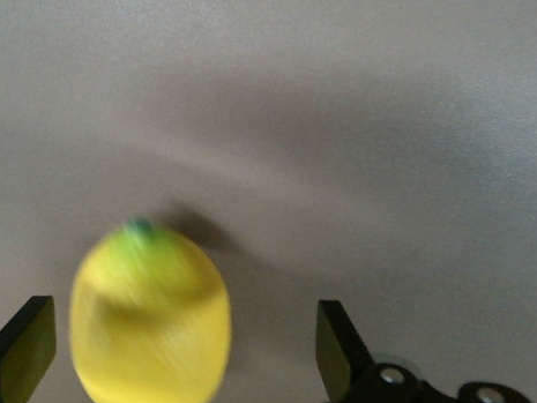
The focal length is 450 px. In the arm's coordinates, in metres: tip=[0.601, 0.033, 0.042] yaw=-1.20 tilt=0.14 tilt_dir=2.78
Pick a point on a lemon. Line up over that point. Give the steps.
Lemon: at (150, 322)
Going straight down, the gripper lands at: (186, 322)
Offset right in the picture ≈ -0.008 m
Offset up in the picture ≈ 0.013 m
Picture right, in the arm's axes = (cos(yaw), sin(yaw)) = (cos(-1.20), sin(-1.20)) = (0.362, -0.932)
Picture up, in the arm's axes = (-sin(yaw), cos(yaw)) = (0.932, 0.362)
Move = offset right × picture right + offset up × picture up = -0.008 × (0.362, -0.932) + 0.013 × (0.932, 0.362) = (0.009, 0.012) m
Target = tip + move = (0.601, 0.033) + (0.009, 0.012) = (0.610, 0.045) m
Length of the move = √(0.009² + 0.012²) = 0.015 m
Already lined up (within 0.02 m)? 0.015 < 0.02, so yes
